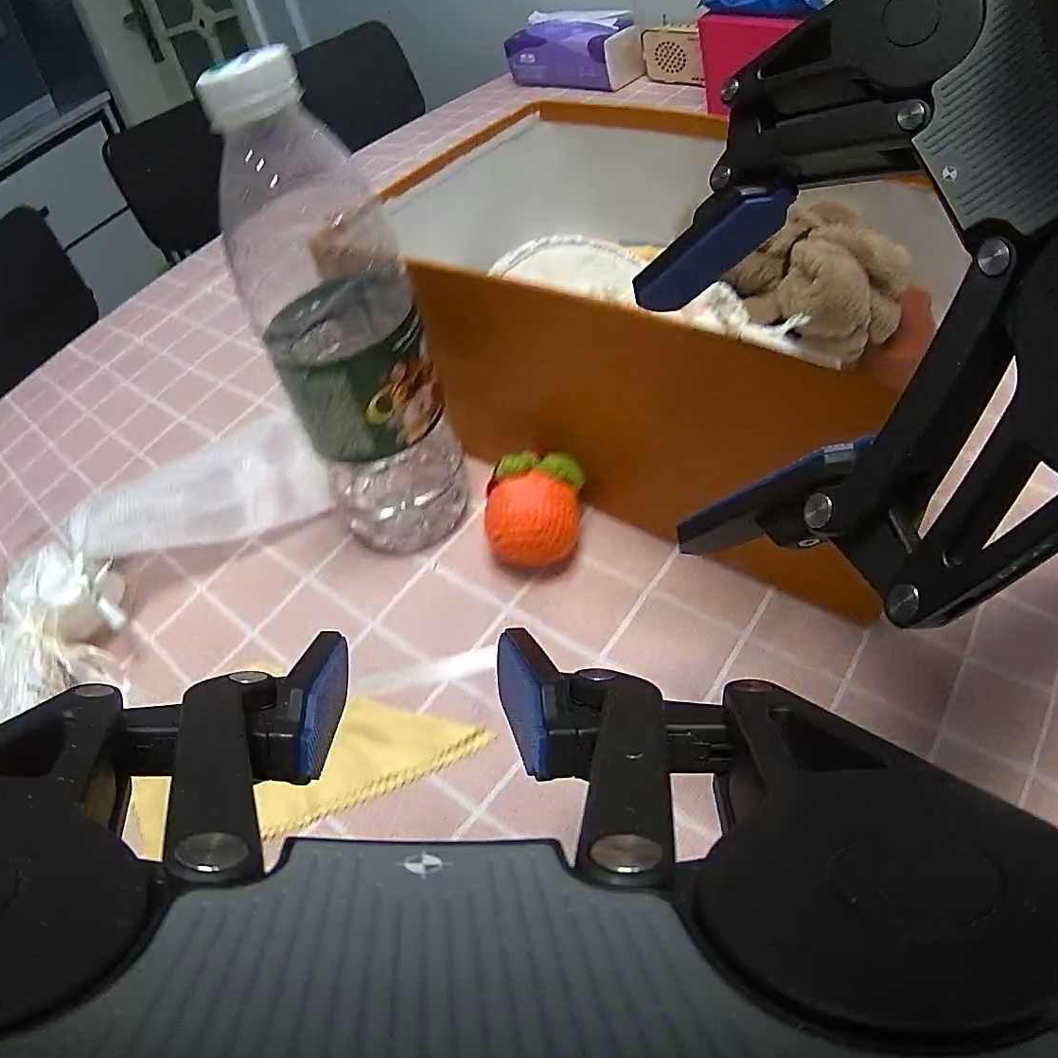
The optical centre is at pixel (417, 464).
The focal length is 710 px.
- In the camera's frame, with x right, y down, z forward, what is the (x, y, z) position of the crocheted orange toy in cm?
= (4.2, 1.7, 27.5)
- Compute the position of the bottle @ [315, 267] relative to the camera in cm. Axis convention: x right, y down, z forward.
= (-3.6, -6.8, 22.5)
